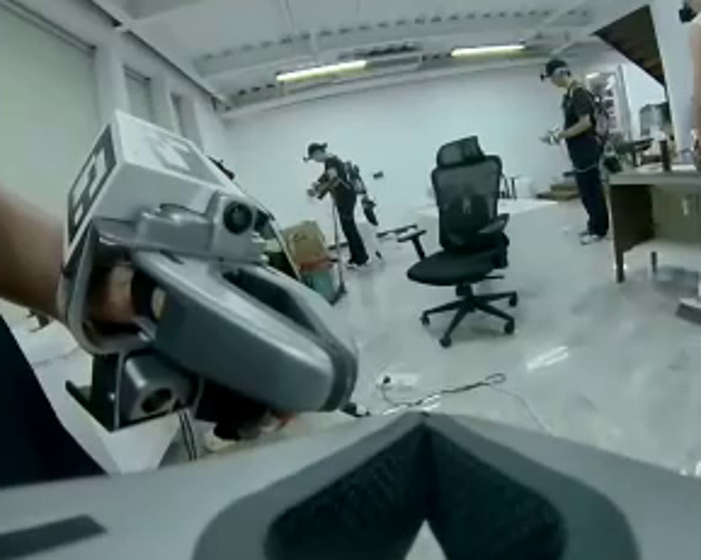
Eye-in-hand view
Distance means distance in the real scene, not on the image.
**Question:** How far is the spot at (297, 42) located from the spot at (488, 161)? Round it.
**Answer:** Roughly 311 centimeters in a straight line.

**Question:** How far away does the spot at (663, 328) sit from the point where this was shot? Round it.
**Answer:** Depth: 142 centimeters.

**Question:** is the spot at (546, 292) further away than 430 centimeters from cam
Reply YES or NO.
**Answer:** NO

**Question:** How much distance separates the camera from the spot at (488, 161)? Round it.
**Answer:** That's 198 centimeters.

